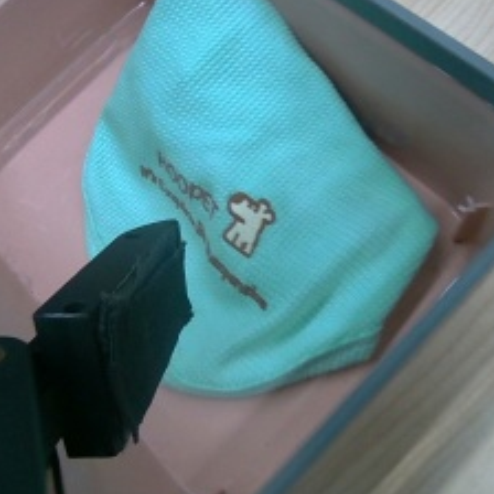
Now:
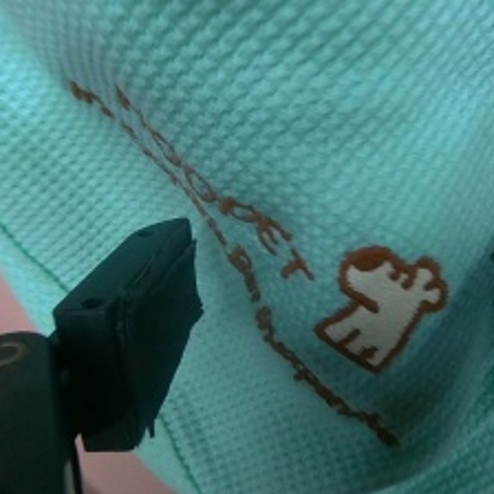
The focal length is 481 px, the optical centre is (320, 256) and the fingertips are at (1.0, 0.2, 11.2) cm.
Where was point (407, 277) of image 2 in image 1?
[255, 207]
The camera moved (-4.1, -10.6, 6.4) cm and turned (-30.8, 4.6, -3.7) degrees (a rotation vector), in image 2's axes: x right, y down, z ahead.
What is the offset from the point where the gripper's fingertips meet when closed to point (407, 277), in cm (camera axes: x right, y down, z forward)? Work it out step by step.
Match in image 1: (255, 207)
Lens distortion: small
Without the rotation = (255, 207) rotated by (30.8, -4.6, 3.7) degrees = (207, -113)
Shift in y = -113 - 277 = -390 px
Pixels from centre = -113 - 256 = -369 px
Depth = (focal length * move down - pixels from centre * move ahead) / shift = (481 * (-10.6) - (-369) * 6.4) / (-390) = (-5098.6 - (-2361.6)) / (-390) = -2737 / (-390) = 7.0 cm
Right of the camera = (x - centre x) * depth / focal length = (407 - 320) * 7.0 / 481 = 1.3 cm
Down from the camera = (y - centre y) * depth / focal length = (277 - 256) * 7.0 / 481 = 0.3 cm
Offset = (right, down, depth) - fingertips = (1.3, 0.3, 7.0) - (1.0, 0.2, 11.2) = (0.3, 0.1, -4.2) cm
Between the fingers? maybe
